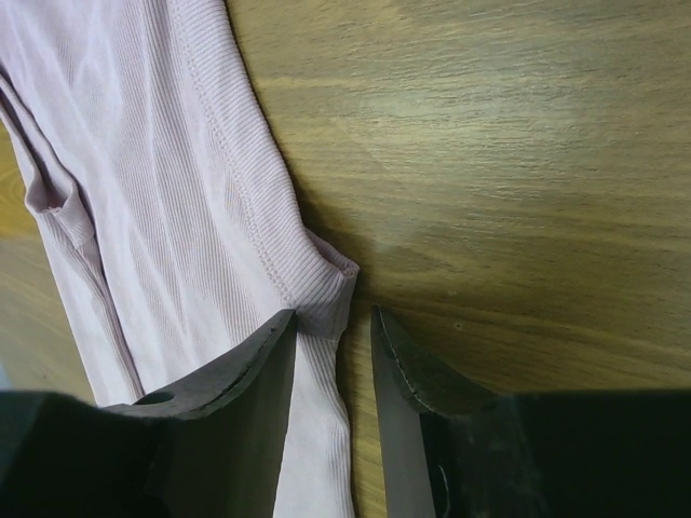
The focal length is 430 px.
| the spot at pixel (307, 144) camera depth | 14.8 cm |
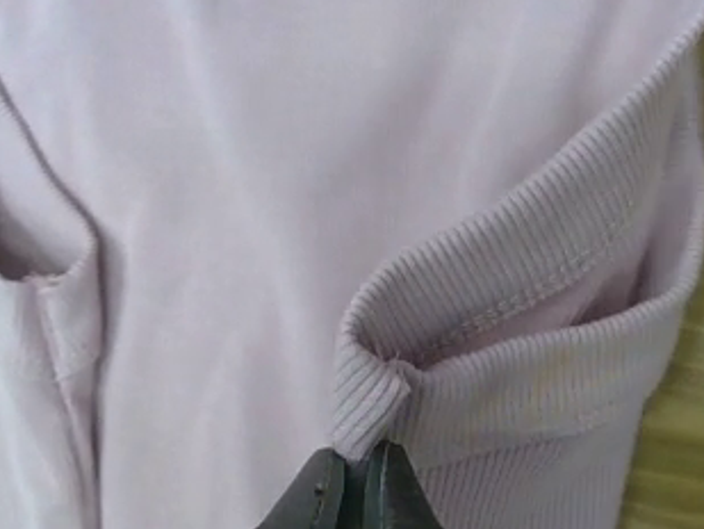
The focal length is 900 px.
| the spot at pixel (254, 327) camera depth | 21.8 cm |
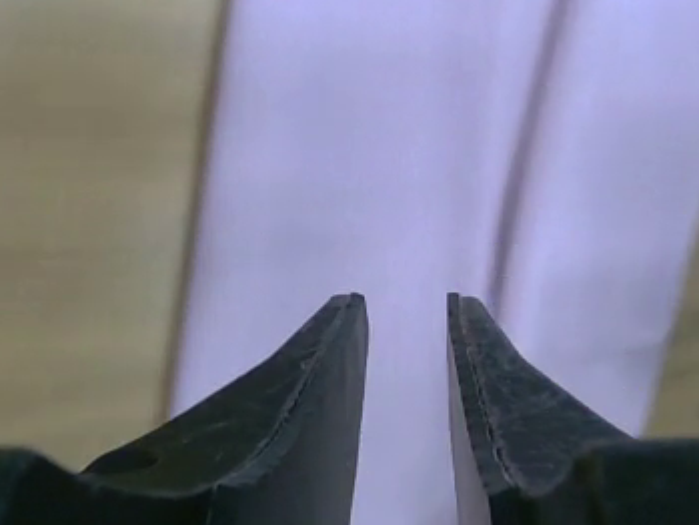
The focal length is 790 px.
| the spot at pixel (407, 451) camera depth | 27.1 cm |
